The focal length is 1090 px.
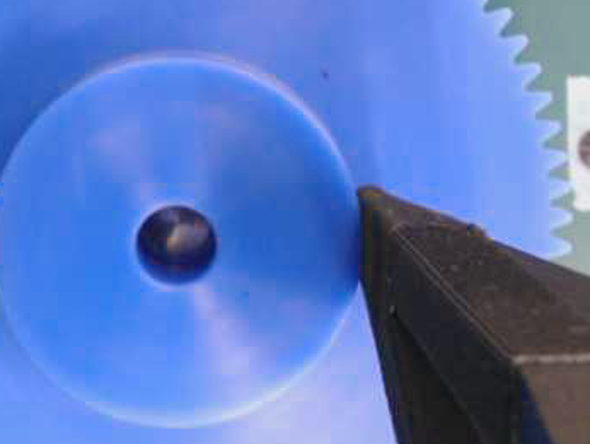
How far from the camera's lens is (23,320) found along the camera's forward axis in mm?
146

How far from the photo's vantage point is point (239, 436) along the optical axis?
16.0 cm

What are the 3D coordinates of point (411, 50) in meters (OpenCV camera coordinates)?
(0.017, -0.024, 0.155)

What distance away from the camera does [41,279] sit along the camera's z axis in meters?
0.14

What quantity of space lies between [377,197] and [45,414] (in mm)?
57

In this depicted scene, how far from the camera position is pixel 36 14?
14.6 centimetres

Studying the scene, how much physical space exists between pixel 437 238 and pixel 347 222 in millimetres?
14

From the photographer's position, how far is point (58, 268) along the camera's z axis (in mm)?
145

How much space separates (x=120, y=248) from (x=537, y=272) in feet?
0.18

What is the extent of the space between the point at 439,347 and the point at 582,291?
0.056 ft

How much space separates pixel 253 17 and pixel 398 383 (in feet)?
0.18

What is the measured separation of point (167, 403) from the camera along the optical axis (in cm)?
15.1

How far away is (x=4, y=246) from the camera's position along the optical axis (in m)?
0.14

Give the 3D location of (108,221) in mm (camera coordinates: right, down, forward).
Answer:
(-25, 0, 144)

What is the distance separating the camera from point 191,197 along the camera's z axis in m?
0.14

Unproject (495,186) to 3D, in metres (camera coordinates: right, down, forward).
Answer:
(0.029, -0.005, 0.161)

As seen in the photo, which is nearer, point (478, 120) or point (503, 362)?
point (503, 362)

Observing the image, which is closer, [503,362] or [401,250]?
[503,362]

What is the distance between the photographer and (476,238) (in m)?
0.14

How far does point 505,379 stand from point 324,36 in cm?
6.5
